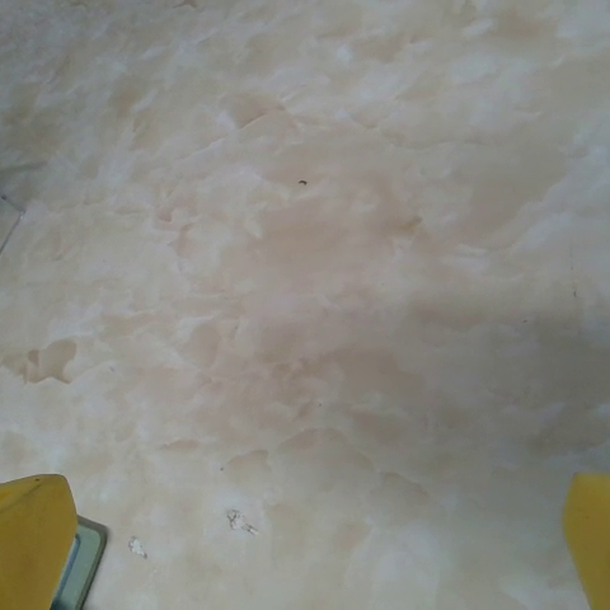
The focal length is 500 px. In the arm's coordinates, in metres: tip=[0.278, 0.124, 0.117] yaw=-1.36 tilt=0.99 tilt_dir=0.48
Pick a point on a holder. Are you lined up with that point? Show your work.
Holder: pixel (85, 559)
Spot straight below the gripper: (430, 535)
Error right in the image: about -0.156 m
Error up in the image: about -0.007 m
Image right, in the arm's axes = (cos(yaw), sin(yaw)) = (cos(-1.36), sin(-1.36)) = (0.209, -0.978)
Image up, in the arm's axes = (-sin(yaw), cos(yaw)) = (0.978, 0.209)
Move = error right * image right + error up * image up = -0.156 * (0.209, -0.978) + (-0.007) * (0.978, 0.209) = (-0.039, 0.151) m
Target = tip + move = (0.278, 0.124) + (-0.039, 0.151) = (0.239, 0.275) m
Length of the move = sqrt((-0.039)^2 + 0.151^2) = 0.156 m
Lined up (within 0.02 m)? 0.156 >= 0.02, so no
